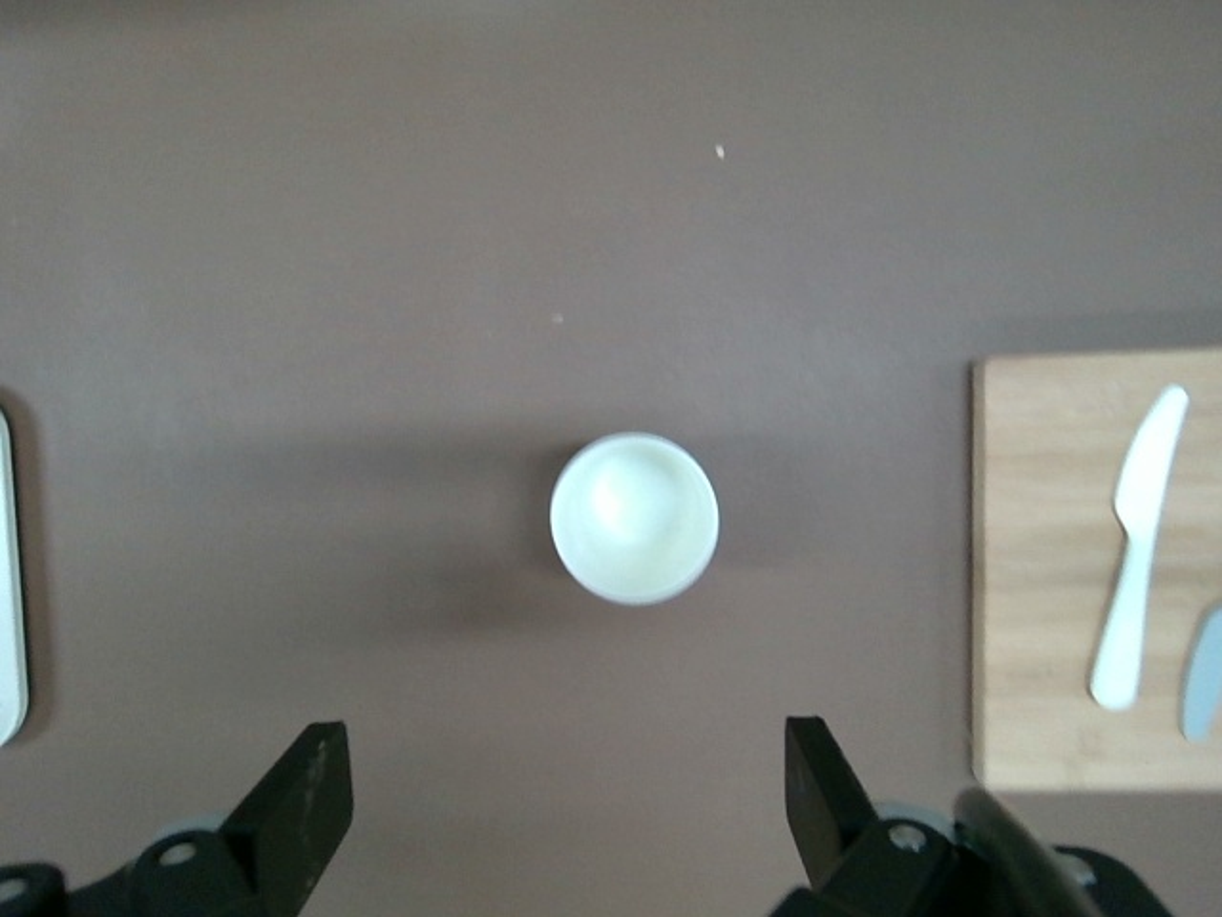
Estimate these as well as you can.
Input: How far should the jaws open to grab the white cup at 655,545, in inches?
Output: The white cup at 655,545 is approximately 3.1 in in width.
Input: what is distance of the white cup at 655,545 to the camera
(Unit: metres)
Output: From where the picture was taken, the white cup at 655,545 is about 0.368 m away.
